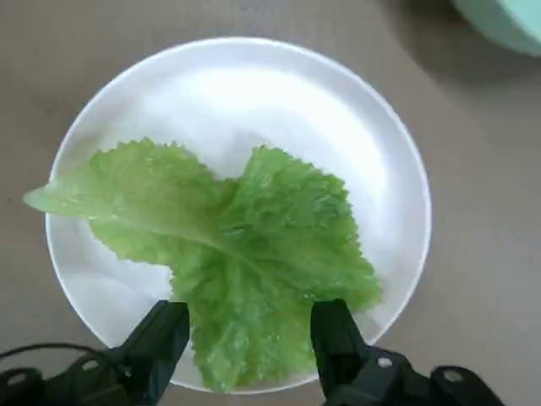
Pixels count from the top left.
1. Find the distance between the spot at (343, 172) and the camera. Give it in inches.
Maybe 6.5 in.
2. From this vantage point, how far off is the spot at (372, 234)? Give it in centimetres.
It's 17.5 cm away.
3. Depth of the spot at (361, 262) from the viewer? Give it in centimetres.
It's about 17.1 cm away.
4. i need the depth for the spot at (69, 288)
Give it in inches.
The camera is 6.3 in from the spot at (69, 288).
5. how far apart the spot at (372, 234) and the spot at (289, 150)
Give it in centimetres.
Best guess: 6.4 cm.
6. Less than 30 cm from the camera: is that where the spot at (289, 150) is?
yes
